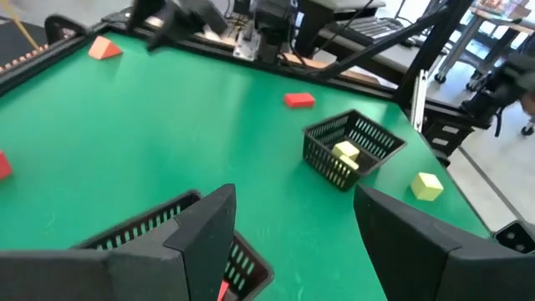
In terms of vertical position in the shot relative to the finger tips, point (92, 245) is further down.
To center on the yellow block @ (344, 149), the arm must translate right.
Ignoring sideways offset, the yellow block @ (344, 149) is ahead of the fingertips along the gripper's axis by 30 centimeters.
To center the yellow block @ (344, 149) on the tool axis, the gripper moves 11 centimeters right and 8 centimeters down.
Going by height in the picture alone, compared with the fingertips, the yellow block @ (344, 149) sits higher.
